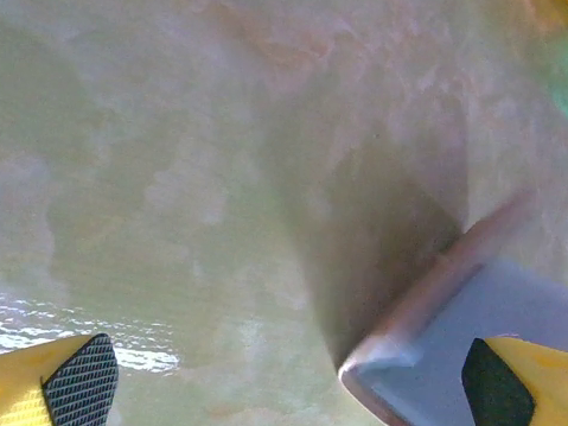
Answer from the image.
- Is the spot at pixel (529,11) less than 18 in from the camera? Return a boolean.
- true
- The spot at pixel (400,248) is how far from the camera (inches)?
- It's 8.6 in away.
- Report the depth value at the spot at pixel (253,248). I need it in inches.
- I'd estimate 6.6 in.
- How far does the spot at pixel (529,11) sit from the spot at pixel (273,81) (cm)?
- They're about 17.4 cm apart.
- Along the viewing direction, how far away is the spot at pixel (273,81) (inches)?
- I'd estimate 6.1 in.
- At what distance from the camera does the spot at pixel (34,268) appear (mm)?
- 124 mm.
